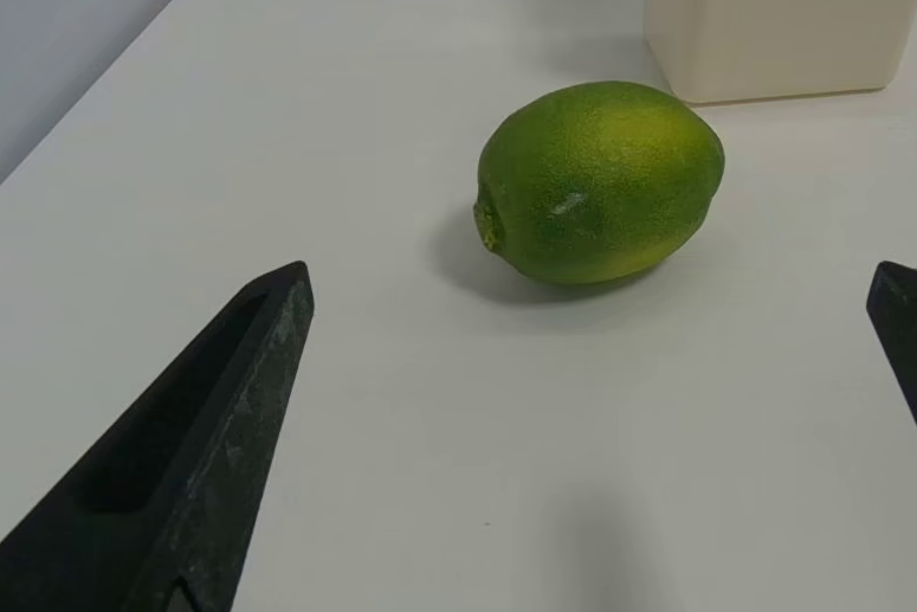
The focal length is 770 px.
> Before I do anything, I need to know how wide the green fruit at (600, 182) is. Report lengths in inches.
roughly 3.3 inches
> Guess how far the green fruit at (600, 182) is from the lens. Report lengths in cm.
roughly 24.6 centimetres
